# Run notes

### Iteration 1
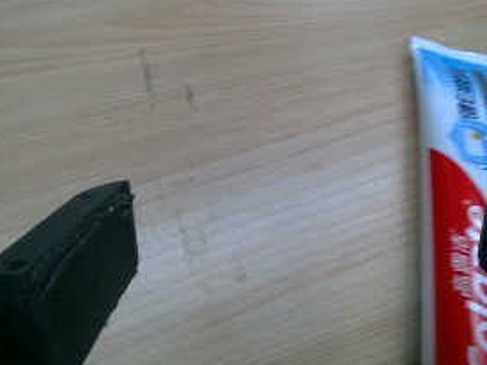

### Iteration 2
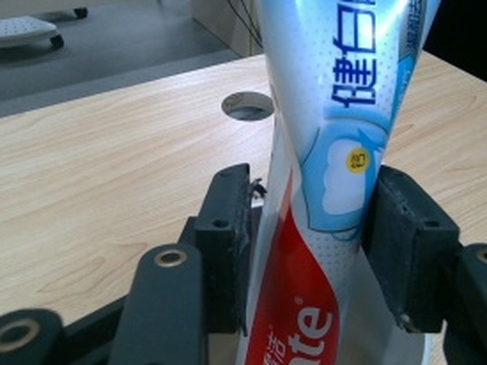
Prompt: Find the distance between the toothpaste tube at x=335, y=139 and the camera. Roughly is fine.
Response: 80 mm

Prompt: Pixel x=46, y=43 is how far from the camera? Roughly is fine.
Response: 1844 mm

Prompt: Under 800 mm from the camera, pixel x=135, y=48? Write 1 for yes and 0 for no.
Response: 0

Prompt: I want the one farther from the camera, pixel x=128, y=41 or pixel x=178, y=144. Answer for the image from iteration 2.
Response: Pixel x=128, y=41

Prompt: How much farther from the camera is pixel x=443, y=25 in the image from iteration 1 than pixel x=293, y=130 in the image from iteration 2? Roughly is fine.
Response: 156 mm

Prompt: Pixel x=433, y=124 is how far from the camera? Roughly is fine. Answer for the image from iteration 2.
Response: 337 mm

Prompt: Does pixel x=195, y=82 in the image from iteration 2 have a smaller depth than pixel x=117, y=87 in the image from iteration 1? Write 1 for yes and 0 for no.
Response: 0

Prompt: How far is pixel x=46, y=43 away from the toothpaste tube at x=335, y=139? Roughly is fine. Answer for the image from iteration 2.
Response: 2101 mm

